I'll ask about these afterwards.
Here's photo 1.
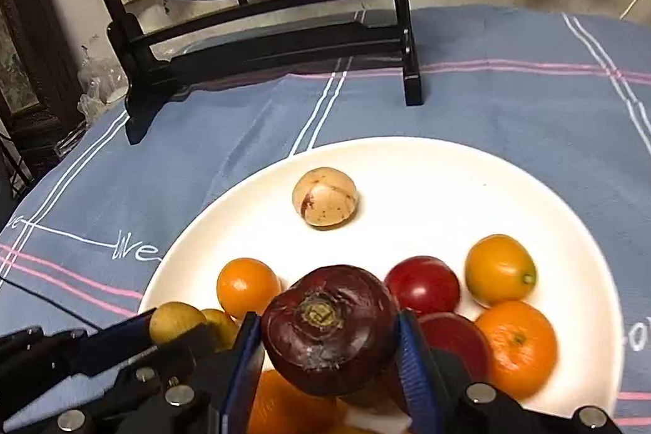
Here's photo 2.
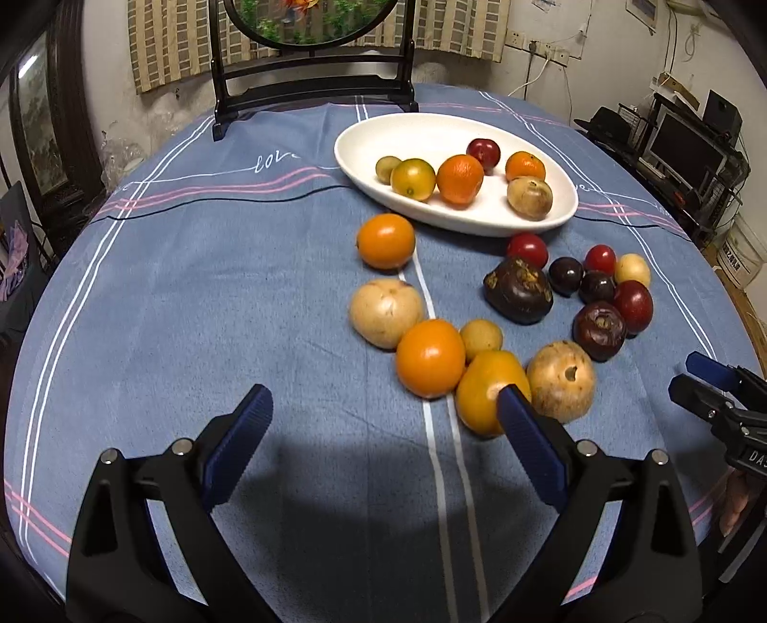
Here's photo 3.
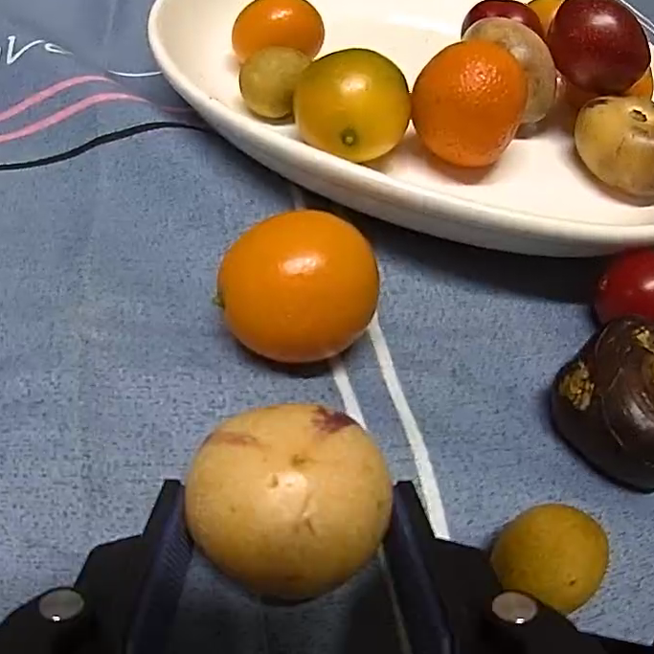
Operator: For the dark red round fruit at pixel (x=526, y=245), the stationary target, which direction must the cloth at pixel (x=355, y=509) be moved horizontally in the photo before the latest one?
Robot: right
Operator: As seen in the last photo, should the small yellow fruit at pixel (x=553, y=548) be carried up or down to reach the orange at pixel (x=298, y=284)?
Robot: up
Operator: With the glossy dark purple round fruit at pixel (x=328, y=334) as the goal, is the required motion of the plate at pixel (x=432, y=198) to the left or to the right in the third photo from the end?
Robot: left
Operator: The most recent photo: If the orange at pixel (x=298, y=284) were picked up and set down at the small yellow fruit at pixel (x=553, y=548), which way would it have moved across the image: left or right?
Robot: right
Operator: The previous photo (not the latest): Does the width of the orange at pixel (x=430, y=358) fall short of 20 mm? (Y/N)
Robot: N
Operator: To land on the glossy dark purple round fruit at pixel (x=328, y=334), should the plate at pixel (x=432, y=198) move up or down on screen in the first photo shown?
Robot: down
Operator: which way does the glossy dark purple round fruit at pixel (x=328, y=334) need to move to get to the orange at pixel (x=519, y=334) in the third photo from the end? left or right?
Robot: right
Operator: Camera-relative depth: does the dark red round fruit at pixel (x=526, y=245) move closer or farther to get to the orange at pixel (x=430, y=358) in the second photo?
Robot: closer
